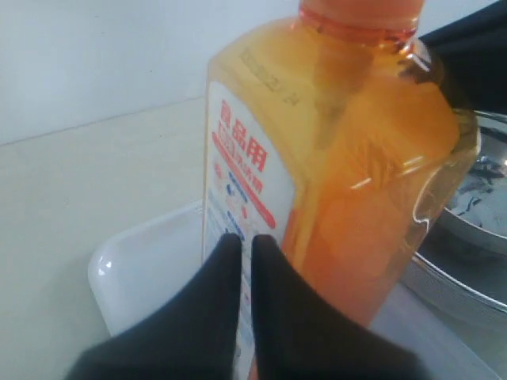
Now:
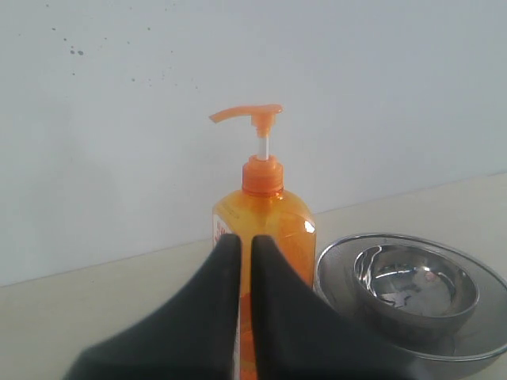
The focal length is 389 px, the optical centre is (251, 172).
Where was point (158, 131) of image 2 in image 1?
out of view
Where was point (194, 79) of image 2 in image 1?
out of view
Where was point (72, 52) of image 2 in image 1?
out of view
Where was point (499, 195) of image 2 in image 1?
out of view
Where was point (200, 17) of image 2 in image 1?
out of view
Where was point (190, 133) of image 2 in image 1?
out of view
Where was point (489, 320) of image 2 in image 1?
out of view
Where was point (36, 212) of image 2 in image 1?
out of view
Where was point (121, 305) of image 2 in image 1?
[25, 220]
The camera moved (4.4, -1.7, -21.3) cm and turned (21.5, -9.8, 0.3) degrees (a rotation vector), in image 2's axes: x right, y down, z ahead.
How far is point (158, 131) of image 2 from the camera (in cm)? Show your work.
Match in image 1: out of view, so can't triangulate
Depth ~ 57.2 cm
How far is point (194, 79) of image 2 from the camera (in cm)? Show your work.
Match in image 1: out of view, so can't triangulate
Depth ~ 56.7 cm
